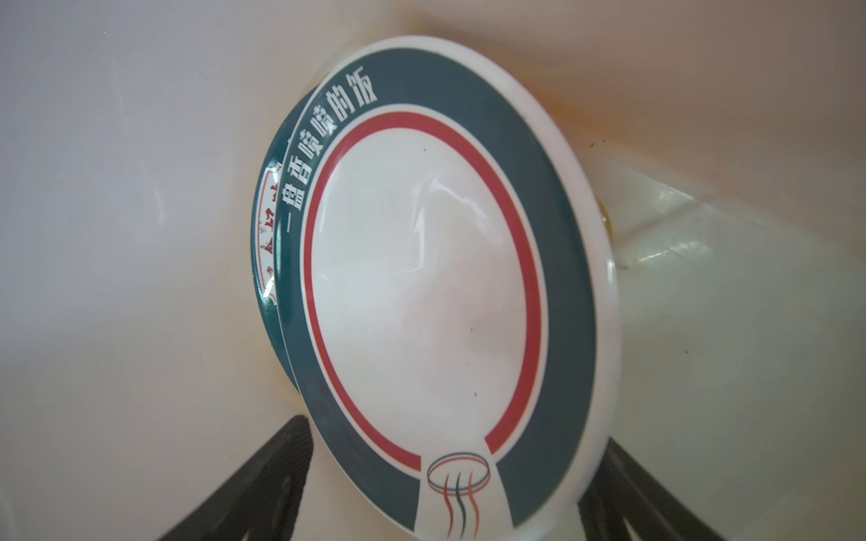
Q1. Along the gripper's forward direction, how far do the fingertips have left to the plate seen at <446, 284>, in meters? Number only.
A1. 0.04

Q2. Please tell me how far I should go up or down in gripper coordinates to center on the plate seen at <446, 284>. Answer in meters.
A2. 0.03 up

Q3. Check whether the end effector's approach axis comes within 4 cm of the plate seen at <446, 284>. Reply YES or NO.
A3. YES

